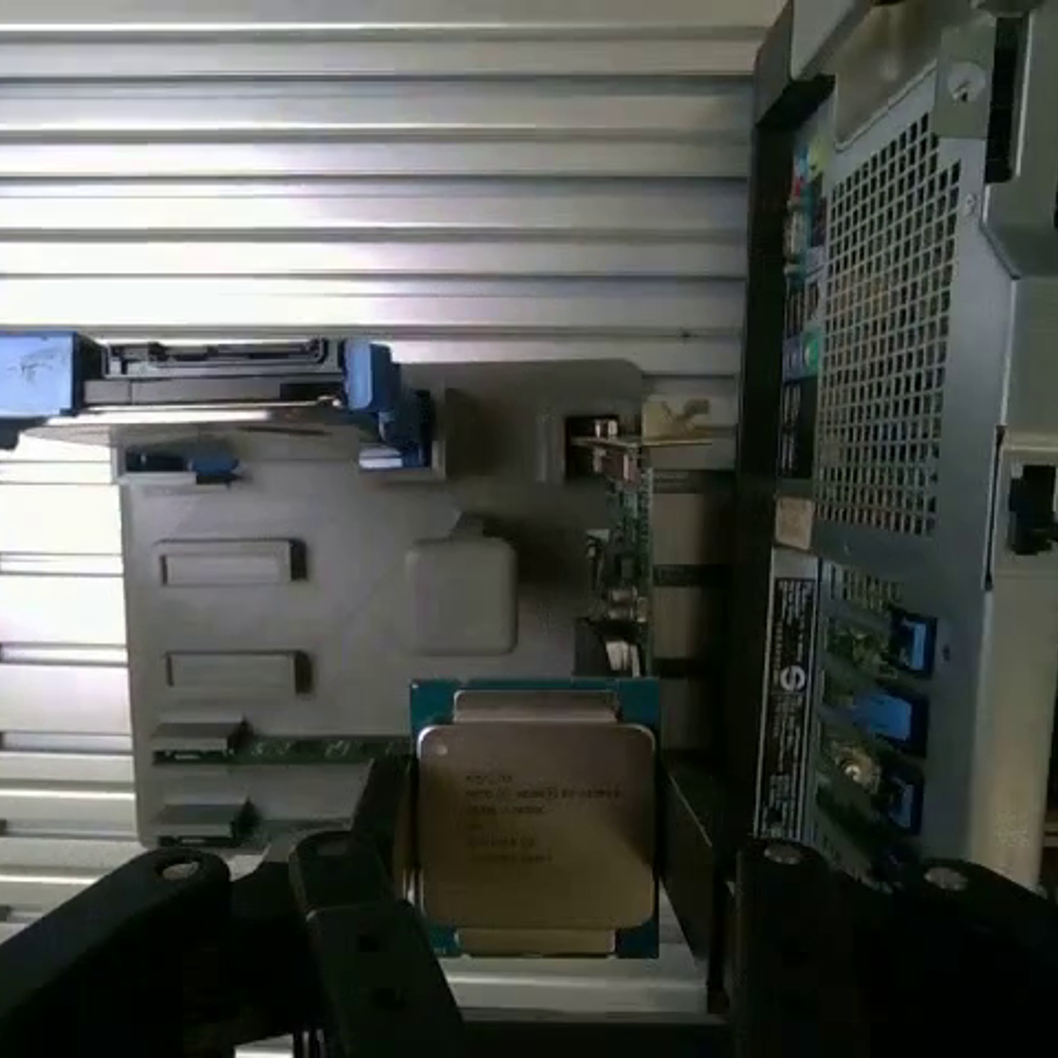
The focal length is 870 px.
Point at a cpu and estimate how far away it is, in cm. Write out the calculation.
Location: (538, 829)
Edge pixels: (534, 693), (534, 955)
Size in pixels = 955 − 693 = 262 px
Physical size ≈ 4.1 cm
Depth = focal length × physical size / size in pixels = 870 × 4.1 / 262 = 13.6 cm
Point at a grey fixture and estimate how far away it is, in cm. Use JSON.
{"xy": [311, 552], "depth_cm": 36.1}
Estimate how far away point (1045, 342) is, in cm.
18.4
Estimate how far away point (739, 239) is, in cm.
35.1
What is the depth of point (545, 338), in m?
0.357
